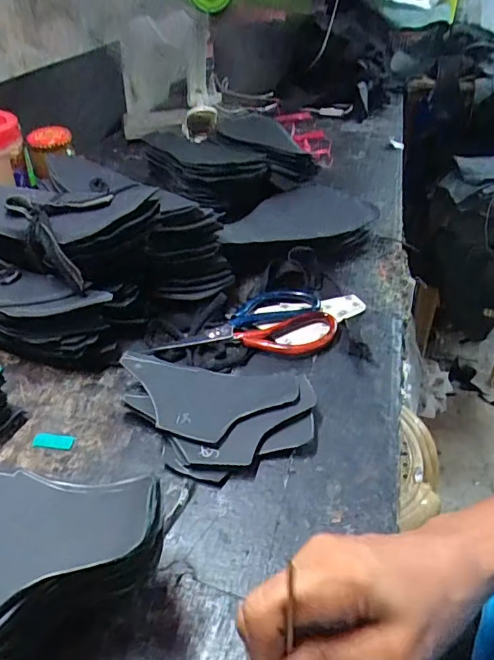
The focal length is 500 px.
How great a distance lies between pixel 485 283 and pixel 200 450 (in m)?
1.136

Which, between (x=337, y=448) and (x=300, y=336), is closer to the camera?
(x=337, y=448)

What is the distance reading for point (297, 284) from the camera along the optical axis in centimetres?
56.3

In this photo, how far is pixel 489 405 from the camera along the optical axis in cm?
147.4

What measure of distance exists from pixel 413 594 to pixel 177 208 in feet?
1.307

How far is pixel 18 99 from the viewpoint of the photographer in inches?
32.87

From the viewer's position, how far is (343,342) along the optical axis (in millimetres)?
489

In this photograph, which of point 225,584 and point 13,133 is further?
point 13,133

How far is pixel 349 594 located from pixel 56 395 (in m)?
0.317

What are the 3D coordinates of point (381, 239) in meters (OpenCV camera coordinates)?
(0.180, -0.122, 0.667)

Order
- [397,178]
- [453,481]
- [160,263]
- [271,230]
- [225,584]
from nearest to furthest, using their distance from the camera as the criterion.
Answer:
[225,584] < [160,263] < [271,230] < [397,178] < [453,481]

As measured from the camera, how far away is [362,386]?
44.0 cm

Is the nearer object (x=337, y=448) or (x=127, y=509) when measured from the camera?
(x=127, y=509)

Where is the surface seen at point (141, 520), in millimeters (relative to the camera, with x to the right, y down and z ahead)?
(-52, 94, 245)

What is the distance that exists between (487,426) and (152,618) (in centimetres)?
135.0

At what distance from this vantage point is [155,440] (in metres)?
0.398

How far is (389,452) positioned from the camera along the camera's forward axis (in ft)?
1.244

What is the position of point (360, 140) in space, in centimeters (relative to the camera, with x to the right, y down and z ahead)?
(23.7, -39.4, 103.1)

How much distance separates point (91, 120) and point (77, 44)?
159 millimetres

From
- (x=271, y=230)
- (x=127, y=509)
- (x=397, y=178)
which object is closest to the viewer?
(x=127, y=509)

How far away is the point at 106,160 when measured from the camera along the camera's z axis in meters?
0.907

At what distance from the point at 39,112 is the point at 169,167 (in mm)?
313

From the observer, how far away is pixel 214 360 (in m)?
0.477
